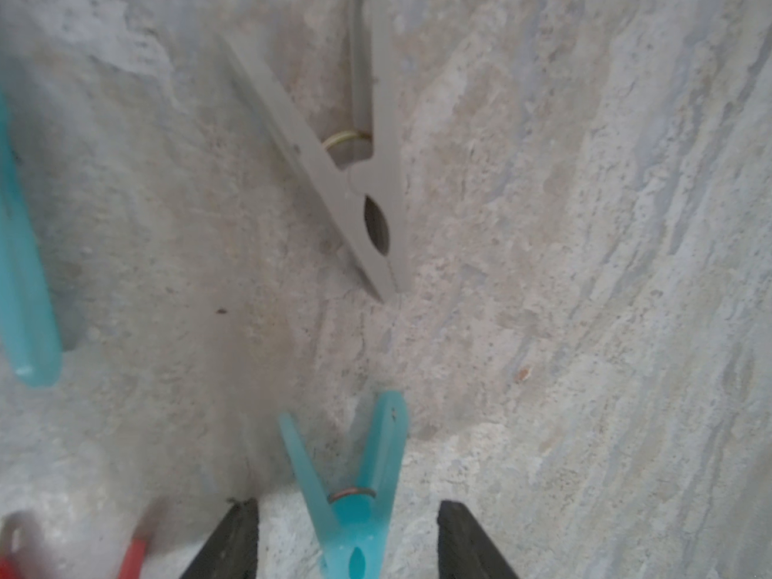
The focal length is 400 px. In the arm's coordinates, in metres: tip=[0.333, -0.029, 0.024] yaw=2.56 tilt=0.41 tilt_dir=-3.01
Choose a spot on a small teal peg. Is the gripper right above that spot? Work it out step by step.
Small teal peg: at (352, 554)
Going straight down, the gripper lands at: (347, 516)
Offset right in the picture ~ 0.001 m
Offset up in the picture ~ -0.011 m
Picture right, in the arm's axes = (cos(yaw), sin(yaw)) = (cos(2.56), sin(2.56)) = (-0.836, 0.549)
Picture up, in the arm's axes = (-sin(yaw), cos(yaw)) = (-0.549, -0.836)
Move = offset right * picture right + offset up * picture up = 0.001 * (-0.836, 0.549) + (-0.011) * (-0.549, -0.836) = (0.005, 0.010) m
New position = tip + move = (0.333, -0.029) + (0.005, 0.010) = (0.338, -0.019) m
Distance to move = sqrt(0.005**2 + 0.010**2) = 0.011 m
Lined up (within 0.02 m)? 0.011 < 0.02, so yes
